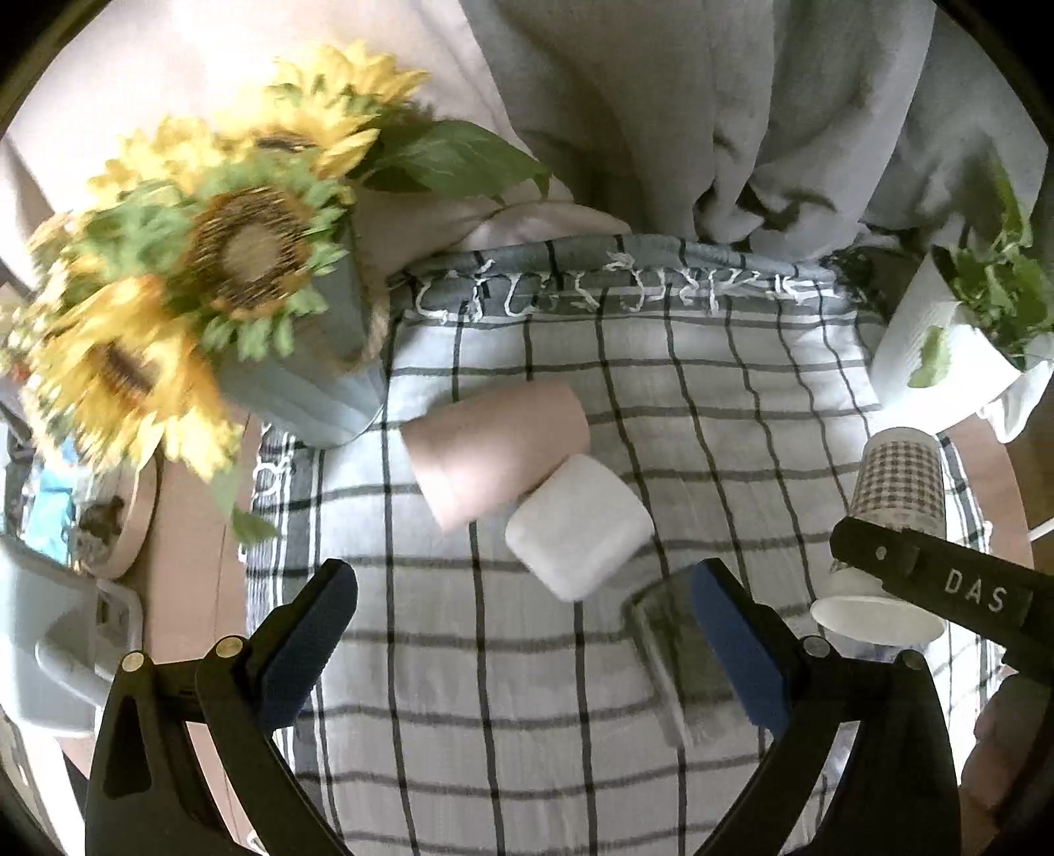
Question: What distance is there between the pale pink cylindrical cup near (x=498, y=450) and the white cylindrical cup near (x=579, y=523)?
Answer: 61 mm

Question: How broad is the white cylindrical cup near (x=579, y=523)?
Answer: 67 mm

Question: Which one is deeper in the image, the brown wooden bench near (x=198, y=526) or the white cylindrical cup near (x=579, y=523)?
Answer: the brown wooden bench

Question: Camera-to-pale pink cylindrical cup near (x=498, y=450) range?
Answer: 225 mm

